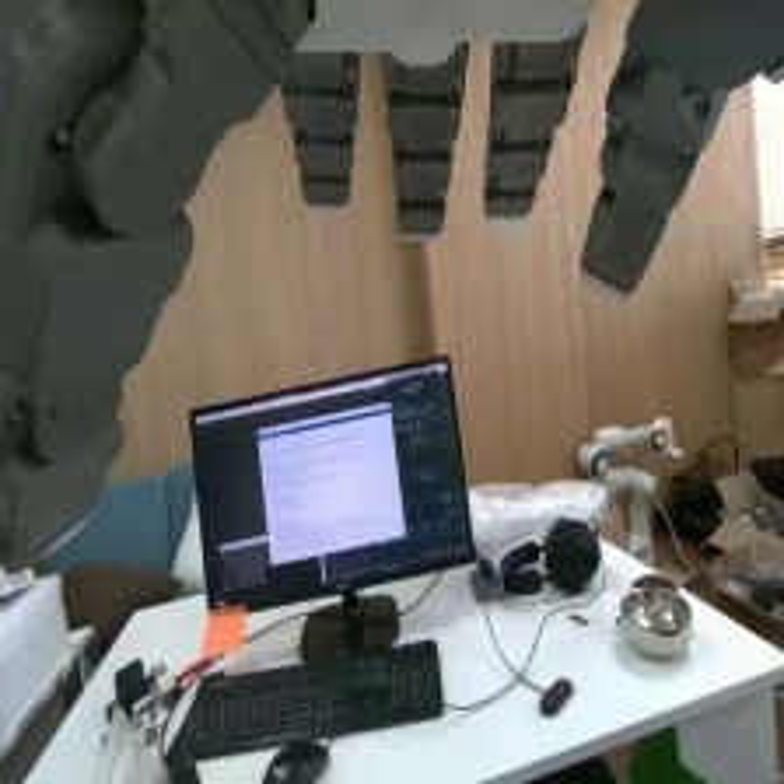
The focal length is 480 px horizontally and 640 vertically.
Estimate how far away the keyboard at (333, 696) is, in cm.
81.5
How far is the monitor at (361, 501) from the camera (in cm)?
97.5
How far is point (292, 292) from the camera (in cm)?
265.1
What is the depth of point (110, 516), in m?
2.292
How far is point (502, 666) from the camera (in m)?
0.827
